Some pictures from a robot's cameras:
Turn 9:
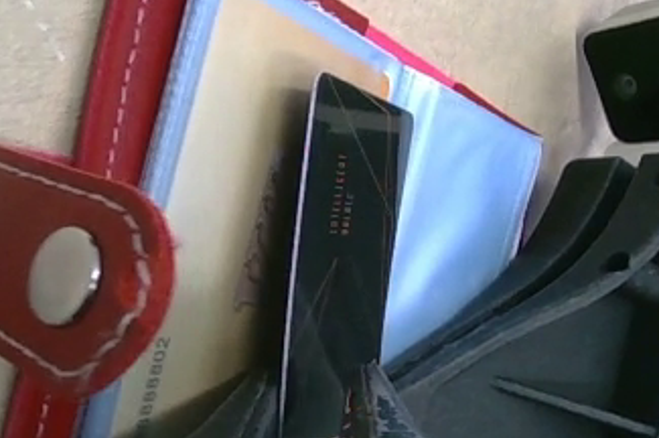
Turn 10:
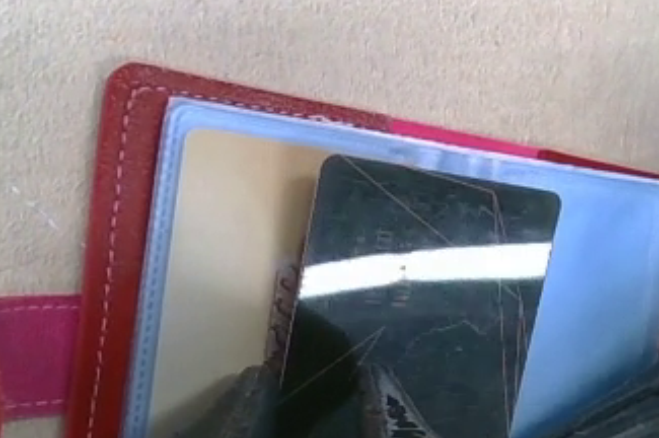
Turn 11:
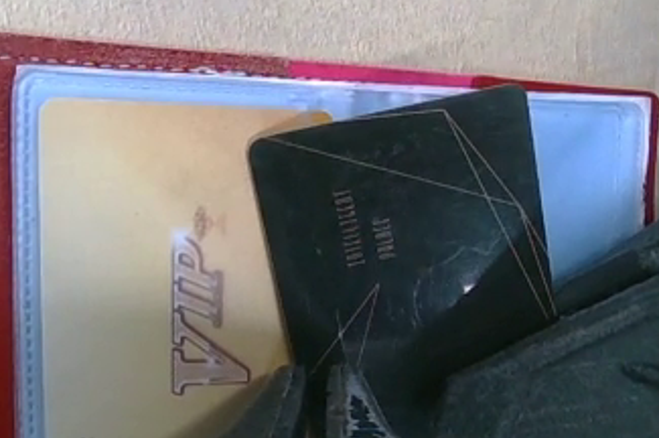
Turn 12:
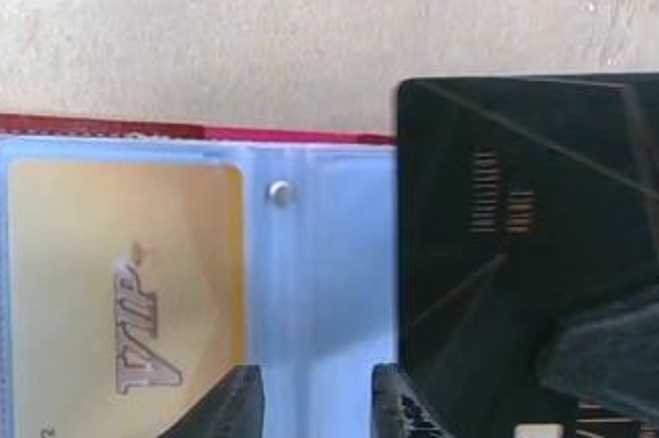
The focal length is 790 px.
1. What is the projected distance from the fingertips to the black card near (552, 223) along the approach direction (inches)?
0.5
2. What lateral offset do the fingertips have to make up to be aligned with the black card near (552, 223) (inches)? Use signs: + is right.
+1.6
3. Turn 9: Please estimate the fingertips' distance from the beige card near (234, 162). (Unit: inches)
1.8
